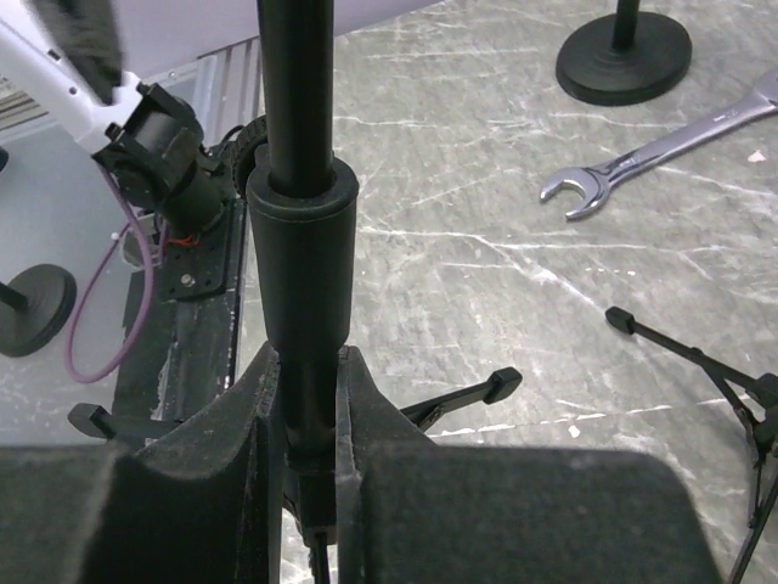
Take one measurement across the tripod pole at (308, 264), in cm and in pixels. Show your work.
True size ≈ 1.7 cm
Opposite edges: (258, 261), (352, 267)
Size in pixels = √((352 - 258)² + (267 - 261)²) = 94 px
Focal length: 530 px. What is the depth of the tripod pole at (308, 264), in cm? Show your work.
Depth = focal length · true size / size in pixels = 530 · 1.7 / 94 = 9.6 cm
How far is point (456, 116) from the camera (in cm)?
52.1
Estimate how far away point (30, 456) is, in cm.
3.3
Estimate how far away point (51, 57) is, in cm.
39.4
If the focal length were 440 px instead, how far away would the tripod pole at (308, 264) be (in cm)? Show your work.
Depth = focal length · true size / size in pixels = 440 · 1.7 / 94 = 8.0 cm
